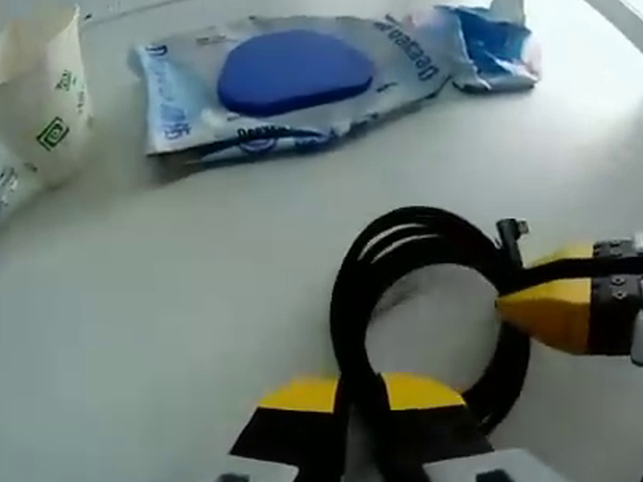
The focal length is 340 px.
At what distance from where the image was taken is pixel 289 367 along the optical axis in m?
0.140

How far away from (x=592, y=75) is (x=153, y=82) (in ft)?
1.563

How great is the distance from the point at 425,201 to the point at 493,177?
2.21 inches

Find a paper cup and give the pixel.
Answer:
[34, 98]

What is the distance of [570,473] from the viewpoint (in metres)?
0.115

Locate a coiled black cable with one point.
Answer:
(348,305)

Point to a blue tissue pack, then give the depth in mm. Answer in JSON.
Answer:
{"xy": [492, 50], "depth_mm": 238}

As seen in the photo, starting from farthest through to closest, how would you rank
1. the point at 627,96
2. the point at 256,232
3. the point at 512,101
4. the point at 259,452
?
the point at 627,96, the point at 512,101, the point at 256,232, the point at 259,452

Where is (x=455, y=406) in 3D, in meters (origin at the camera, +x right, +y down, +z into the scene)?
(0.035, 0.047, 0.081)

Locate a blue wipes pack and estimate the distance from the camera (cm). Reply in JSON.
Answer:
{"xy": [281, 83], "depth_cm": 18.9}

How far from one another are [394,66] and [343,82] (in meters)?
0.053

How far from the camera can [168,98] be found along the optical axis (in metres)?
0.172

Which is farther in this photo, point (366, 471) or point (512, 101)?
point (512, 101)

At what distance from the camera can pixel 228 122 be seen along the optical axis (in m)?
0.176

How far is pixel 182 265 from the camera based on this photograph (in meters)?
0.155

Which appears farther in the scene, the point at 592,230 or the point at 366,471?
the point at 592,230

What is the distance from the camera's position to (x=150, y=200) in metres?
0.168

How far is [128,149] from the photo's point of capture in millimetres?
180

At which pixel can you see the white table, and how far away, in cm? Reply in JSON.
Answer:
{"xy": [106, 337], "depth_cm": 13.7}

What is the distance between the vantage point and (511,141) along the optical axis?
8.19 inches

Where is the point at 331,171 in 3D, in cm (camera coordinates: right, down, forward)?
(0.5, -3.8, 18.3)

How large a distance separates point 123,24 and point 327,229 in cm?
29.8
